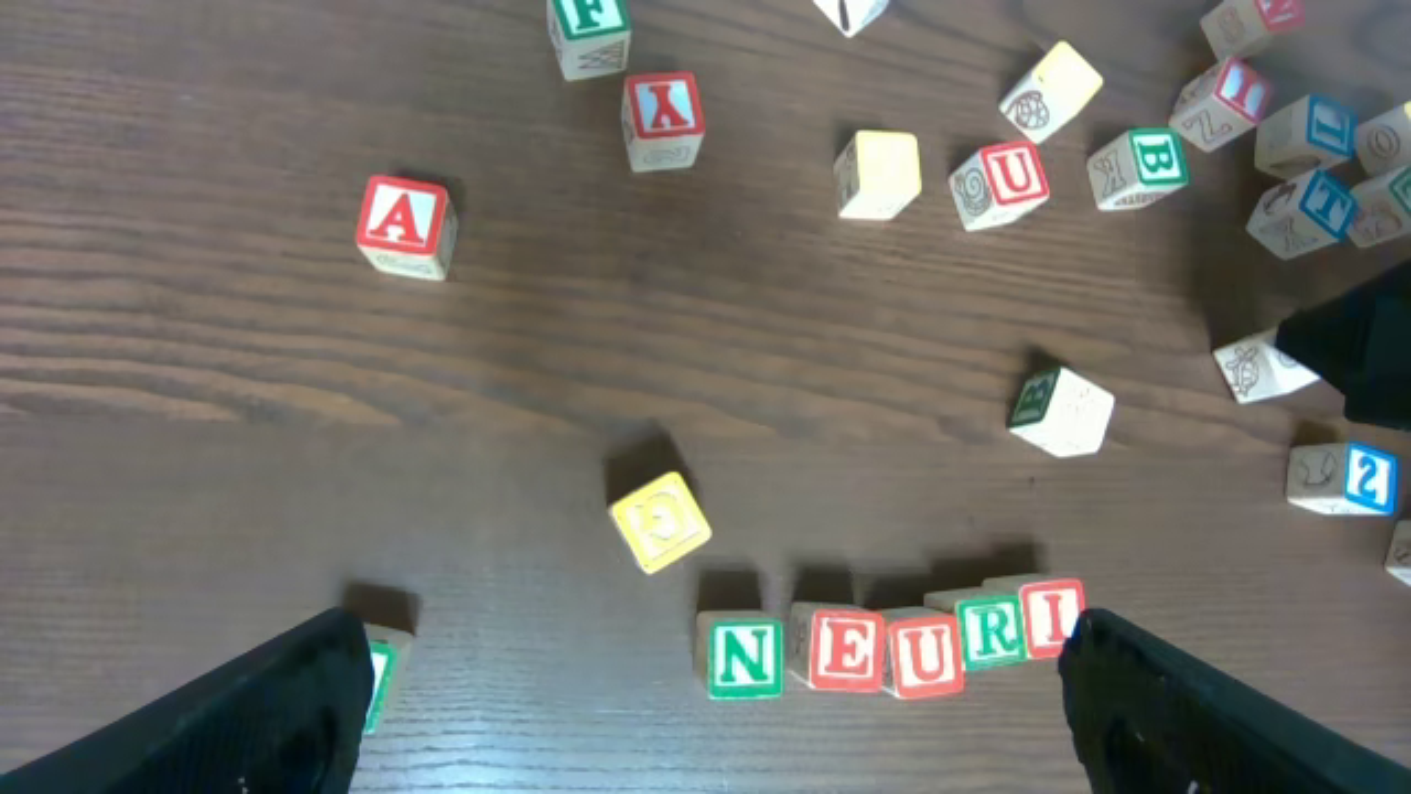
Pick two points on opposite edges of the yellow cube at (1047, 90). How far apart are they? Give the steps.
Real size ≈ 3.1 cm
Edge pixels: (1029, 72), (1073, 116)
Apparent size = √((1073 - 1029)² + (116 - 72)²) = 62 px
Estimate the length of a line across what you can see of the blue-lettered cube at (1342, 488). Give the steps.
Real size ≈ 3.5 cm
Edge pixels: (1342, 444), (1342, 514)
Apparent size = 514 - 444 = 70 px
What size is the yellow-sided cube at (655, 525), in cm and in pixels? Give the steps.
Real size ≈ 3.1 cm
Edge pixels: (626, 542), (695, 503)
Apparent size = √((695 - 626)² + (542 - 503)²) = 79 px
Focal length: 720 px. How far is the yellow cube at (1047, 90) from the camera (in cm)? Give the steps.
Distance from the camera = focal length · real size / apparent size = 720 · 3.1 / 62 = 36.0 cm
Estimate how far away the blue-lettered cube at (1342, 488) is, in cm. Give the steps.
Distance from the camera = focal length · real size / apparent size = 720 · 3.5 / 70 = 36.0 cm
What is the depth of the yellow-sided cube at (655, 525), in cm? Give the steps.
Distance from the camera = focal length · real size / apparent size = 720 · 3.1 / 79 = 28.3 cm
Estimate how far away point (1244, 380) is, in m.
0.368
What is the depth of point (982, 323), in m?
0.354
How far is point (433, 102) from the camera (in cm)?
31.8
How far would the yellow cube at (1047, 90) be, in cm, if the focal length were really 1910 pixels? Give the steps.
Distance from the camera = focal length · real size / apparent size = 1910 · 3.1 / 62 = 95.5 cm
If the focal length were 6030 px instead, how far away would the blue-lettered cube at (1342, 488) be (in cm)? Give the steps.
Distance from the camera = focal length · real size / apparent size = 6030 · 3.5 / 70 = 301.5 cm
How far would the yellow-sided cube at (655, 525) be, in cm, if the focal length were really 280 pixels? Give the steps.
Distance from the camera = focal length · real size / apparent size = 280 · 3.1 / 79 = 11.0 cm
